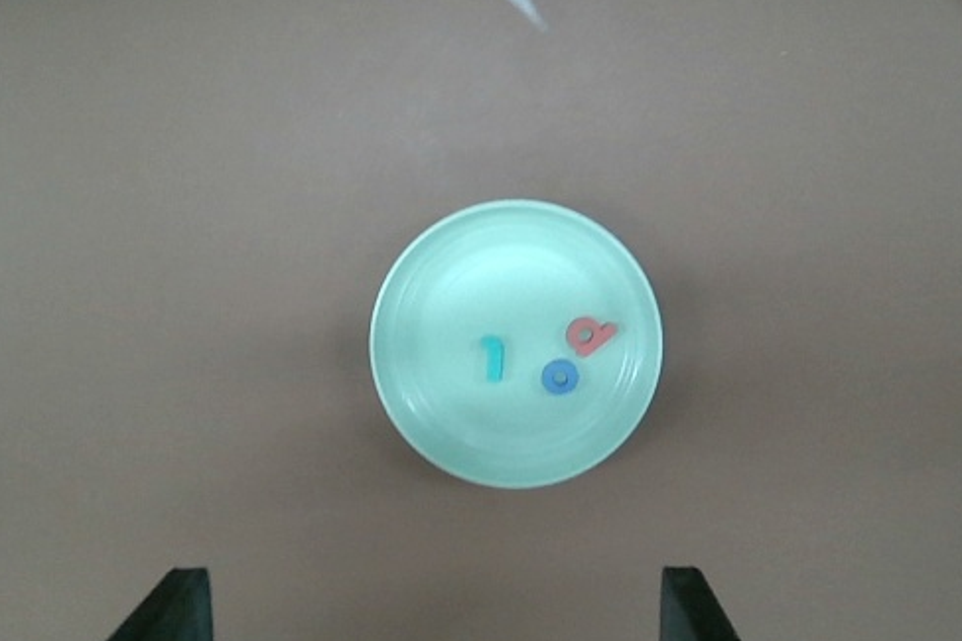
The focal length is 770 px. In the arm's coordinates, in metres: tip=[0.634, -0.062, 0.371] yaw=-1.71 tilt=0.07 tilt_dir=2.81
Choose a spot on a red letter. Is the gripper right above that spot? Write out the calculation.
Red letter: pixel (594, 336)
Going straight down, the gripper lands at: (479, 300)
Gap right in the picture ≈ 0.079 m
Gap up in the picture ≈ -0.026 m
Picture right, in the arm's axes = (cos(yaw), sin(yaw)) = (cos(-1.71), sin(-1.71)) = (-0.139, -0.990)
Picture up, in the arm's axes = (-sin(yaw), cos(yaw)) = (0.990, -0.139)
Move = gap right * picture right + gap up * picture up = 0.079 * (-0.139, -0.990) + (-0.026) * (0.990, -0.139) = (-0.037, -0.075) m
New position = tip + move = (0.634, -0.062) + (-0.037, -0.075) = (0.597, -0.137) m
Length of the move = sqrt((-0.037)^2 + (-0.075)^2) = 0.084 m
Lined up (within 0.02 m)? 0.084 >= 0.02, so no
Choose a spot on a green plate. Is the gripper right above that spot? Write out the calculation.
Green plate: pixel (442, 407)
Going straight down, the gripper lands at: (479, 300)
Gap right in the picture ≈ -0.028 m
Gap up in the picture ≈ -0.075 m
Picture right, in the arm's axes = (cos(yaw), sin(yaw)) = (cos(-1.71), sin(-1.71)) = (-0.139, -0.990)
Picture up, in the arm's axes = (-sin(yaw), cos(yaw)) = (0.990, -0.139)
Move = gap right * picture right + gap up * picture up = -0.028 * (-0.139, -0.990) + (-0.075) * (0.990, -0.139) = (-0.070, 0.038) m
New position = tip + move = (0.634, -0.062) + (-0.070, 0.038) = (0.564, -0.024) m
Length of the move = sqrt((-0.070)^2 + 0.038^2) = 0.080 m
Lined up (within 0.02 m)? 0.080 >= 0.02, so no
